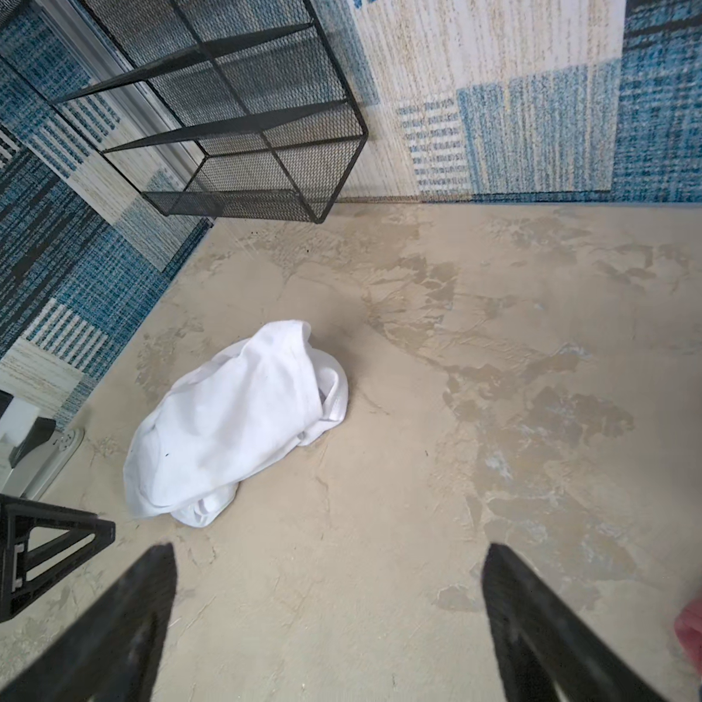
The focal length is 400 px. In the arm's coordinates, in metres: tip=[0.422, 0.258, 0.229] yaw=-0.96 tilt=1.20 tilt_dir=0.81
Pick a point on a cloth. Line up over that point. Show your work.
Cloth: pixel (236, 425)
Going straight down, the gripper lands at: (482, 639)
Offset right in the picture ≈ -0.180 m
Offset up in the picture ≈ 0.163 m
Picture right, in the arm's axes = (cos(yaw), sin(yaw)) = (cos(-0.96), sin(-0.96)) = (0.574, -0.819)
Picture up, in the arm's axes = (-sin(yaw), cos(yaw)) = (0.819, 0.574)
Move = offset right · picture right + offset up · picture up = -0.180 · (0.574, -0.819) + 0.163 · (0.819, 0.574) = (0.030, 0.241) m
New position = tip + move = (0.422, 0.258) + (0.030, 0.241) = (0.452, 0.499) m
Length of the move = √(0.030² + 0.241²) = 0.243 m
Already lined up (within 0.02 m)? 0.243 ≥ 0.02, so no
